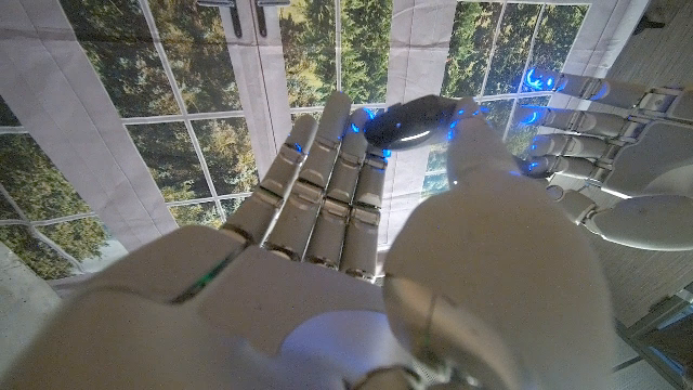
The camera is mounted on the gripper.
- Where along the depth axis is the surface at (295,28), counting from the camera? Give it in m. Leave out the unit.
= 0.459
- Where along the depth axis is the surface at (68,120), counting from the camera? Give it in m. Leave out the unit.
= 0.452
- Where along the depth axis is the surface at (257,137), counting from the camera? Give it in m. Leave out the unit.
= 0.554
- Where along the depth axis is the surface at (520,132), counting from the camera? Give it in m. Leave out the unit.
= 0.746
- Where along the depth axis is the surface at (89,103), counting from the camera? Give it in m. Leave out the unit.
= 0.445
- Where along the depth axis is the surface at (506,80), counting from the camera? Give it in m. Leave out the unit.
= 0.639
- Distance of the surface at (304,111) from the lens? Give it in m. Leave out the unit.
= 0.547
